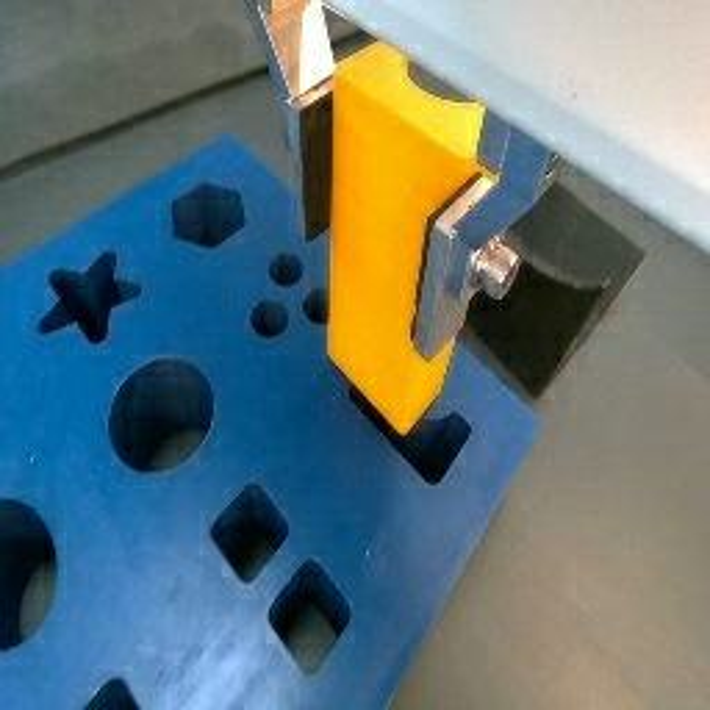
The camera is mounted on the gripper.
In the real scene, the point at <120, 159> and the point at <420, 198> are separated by 0.301m, point to point.
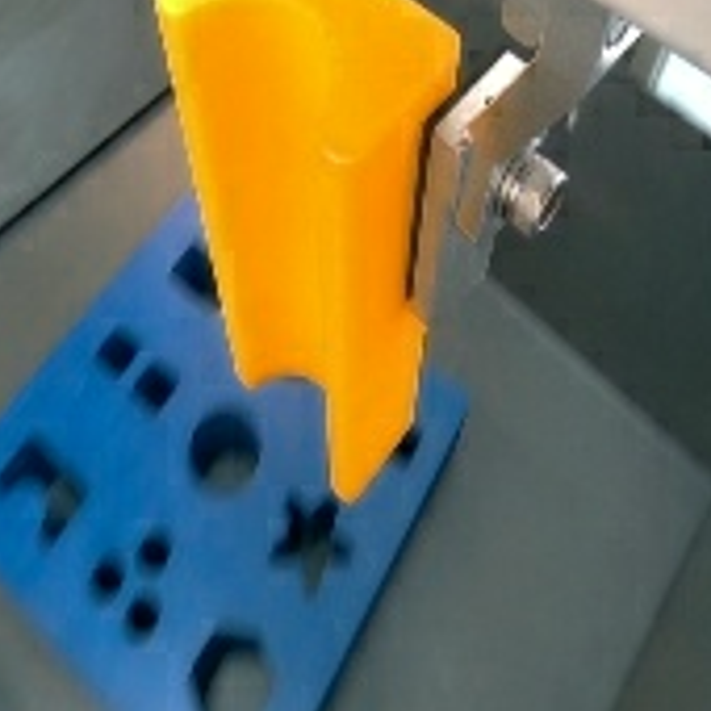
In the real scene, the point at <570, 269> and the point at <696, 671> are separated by 0.200m, point to point.
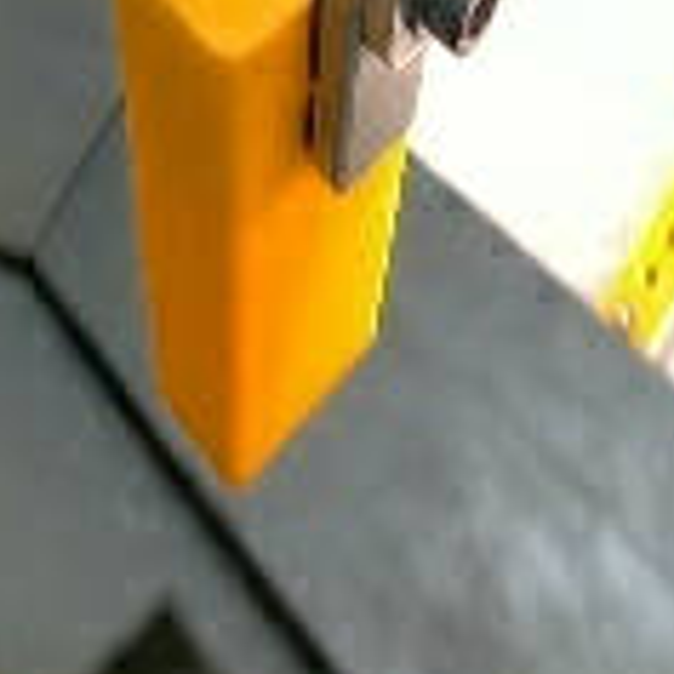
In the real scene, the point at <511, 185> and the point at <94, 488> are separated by 0.325m, point to point.
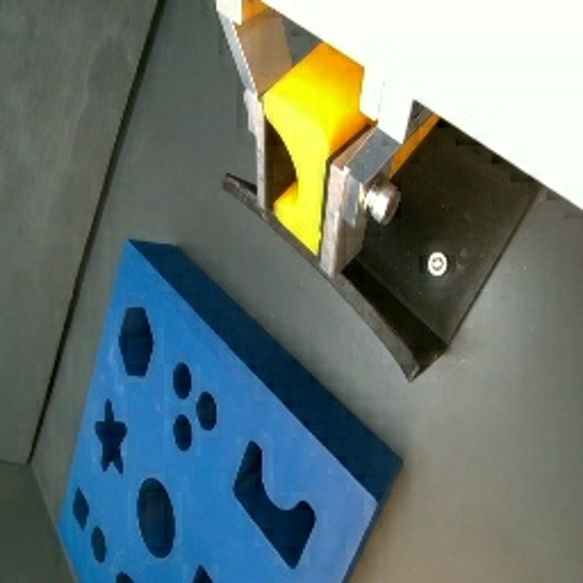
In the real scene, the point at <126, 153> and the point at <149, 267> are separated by 0.148m, point to point.
